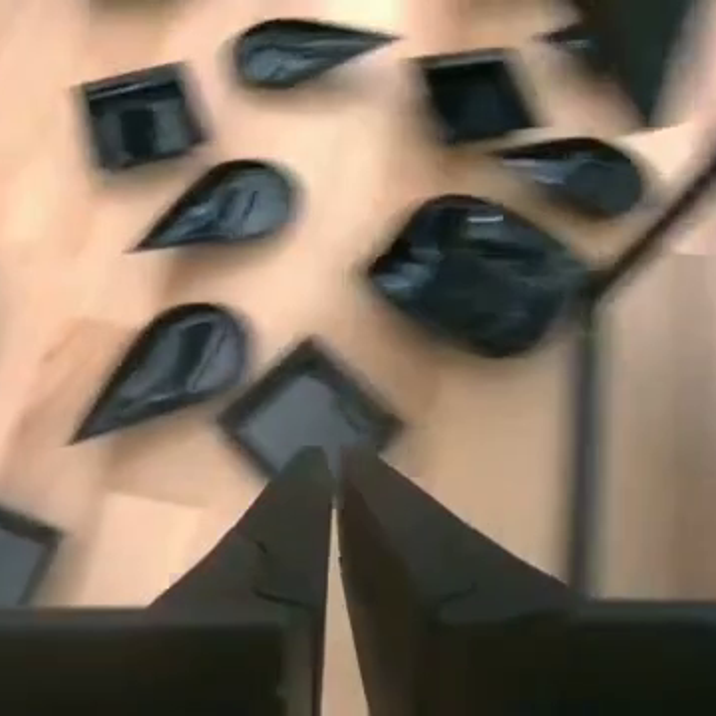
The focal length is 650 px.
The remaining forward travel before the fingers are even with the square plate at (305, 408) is 17.1 cm.
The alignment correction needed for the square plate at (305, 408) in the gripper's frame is 0.3 cm right and 6.6 cm down.
